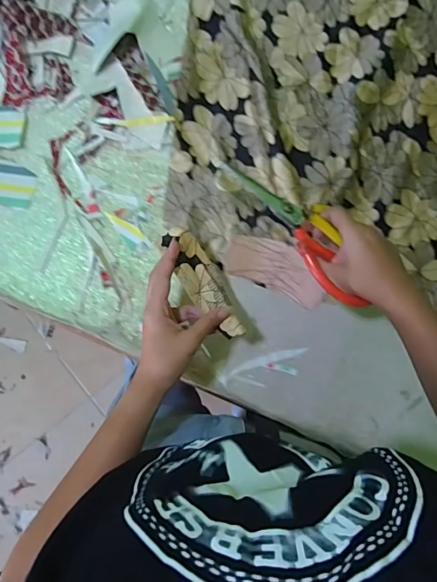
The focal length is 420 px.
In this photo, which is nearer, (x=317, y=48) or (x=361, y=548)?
(x=361, y=548)

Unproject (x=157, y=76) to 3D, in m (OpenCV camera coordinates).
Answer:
(-0.078, -0.266, 0.522)

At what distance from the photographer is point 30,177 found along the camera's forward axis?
516mm

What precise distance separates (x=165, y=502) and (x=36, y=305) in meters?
0.346

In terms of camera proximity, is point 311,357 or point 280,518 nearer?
point 280,518

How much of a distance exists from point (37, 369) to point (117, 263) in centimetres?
87.9

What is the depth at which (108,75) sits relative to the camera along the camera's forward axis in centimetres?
50.7

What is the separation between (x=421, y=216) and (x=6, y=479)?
49.82 inches

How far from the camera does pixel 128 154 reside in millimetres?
521

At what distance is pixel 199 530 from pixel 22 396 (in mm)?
1169

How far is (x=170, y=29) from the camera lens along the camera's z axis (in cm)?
53.3

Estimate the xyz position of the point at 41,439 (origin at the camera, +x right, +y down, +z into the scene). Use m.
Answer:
(-0.527, 0.437, 1.215)

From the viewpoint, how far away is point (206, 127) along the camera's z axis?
52.8 centimetres

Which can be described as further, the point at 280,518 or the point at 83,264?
the point at 83,264

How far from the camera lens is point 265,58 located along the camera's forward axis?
1.753 ft

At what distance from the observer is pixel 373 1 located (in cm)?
54.2

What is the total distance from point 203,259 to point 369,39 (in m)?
0.352

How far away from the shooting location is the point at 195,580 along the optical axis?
0.190m

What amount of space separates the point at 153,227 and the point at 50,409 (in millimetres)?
930

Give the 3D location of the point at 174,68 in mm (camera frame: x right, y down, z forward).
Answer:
(-57, -277, 526)

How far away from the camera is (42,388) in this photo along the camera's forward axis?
4.045 feet
